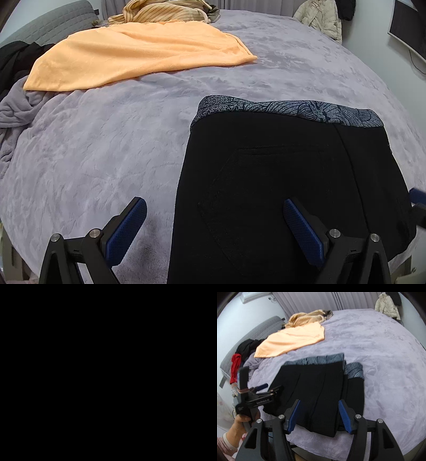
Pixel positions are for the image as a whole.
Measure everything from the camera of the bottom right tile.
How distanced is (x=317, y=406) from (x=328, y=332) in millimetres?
472

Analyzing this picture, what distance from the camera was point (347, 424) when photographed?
2.88 inches

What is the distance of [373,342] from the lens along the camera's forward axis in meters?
0.269

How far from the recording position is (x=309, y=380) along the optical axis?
0.656ft

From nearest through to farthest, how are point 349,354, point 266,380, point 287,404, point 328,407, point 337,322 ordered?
point 328,407
point 287,404
point 349,354
point 266,380
point 337,322

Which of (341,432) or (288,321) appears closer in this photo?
(341,432)

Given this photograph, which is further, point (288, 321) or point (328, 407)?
point (288, 321)

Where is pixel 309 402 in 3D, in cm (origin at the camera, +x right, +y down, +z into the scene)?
(-1.9, 4.5, 16.3)

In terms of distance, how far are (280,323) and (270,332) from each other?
15.62 inches

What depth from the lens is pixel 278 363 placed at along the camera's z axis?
0.475 meters

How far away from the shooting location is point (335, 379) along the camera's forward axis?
0.174m

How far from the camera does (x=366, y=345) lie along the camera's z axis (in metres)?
0.272

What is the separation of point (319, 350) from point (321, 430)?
343 millimetres

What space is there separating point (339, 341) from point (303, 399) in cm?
32.8

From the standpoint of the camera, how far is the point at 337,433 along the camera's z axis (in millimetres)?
150

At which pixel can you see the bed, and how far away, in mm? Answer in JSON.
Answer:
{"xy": [386, 357], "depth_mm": 202}

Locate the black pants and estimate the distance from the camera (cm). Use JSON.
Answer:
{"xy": [321, 391], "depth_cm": 17.0}

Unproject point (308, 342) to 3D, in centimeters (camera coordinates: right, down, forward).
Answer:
(-6.4, -24.3, 45.5)

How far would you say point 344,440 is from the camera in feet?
0.449
